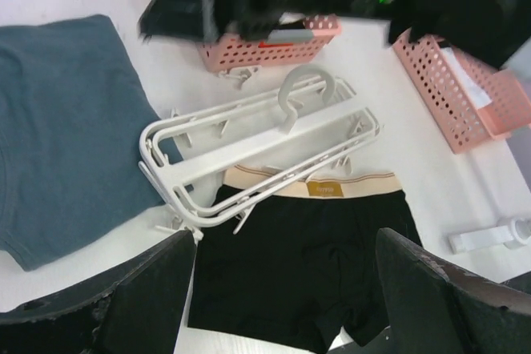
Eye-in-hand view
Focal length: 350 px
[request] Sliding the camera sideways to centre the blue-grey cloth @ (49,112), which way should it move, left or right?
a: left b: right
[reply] a: left
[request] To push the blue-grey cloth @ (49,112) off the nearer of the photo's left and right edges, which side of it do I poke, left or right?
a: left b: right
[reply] b: right
